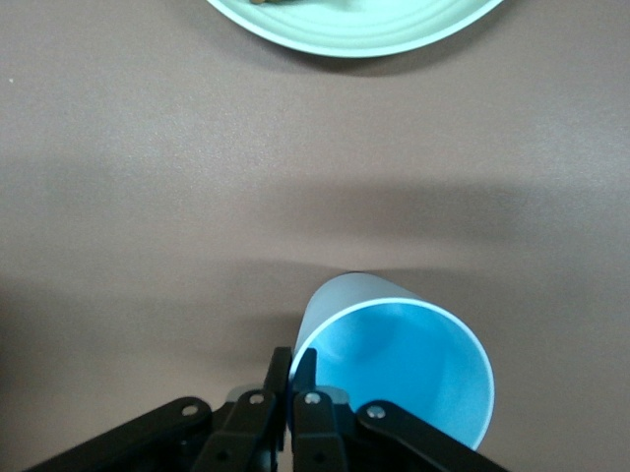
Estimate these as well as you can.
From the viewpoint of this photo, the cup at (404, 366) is 19.8 cm away.
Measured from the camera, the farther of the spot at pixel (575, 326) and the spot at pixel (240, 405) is the spot at pixel (575, 326).
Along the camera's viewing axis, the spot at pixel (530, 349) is 21.7 cm out.
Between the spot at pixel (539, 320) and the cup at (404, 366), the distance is 8.5 cm.
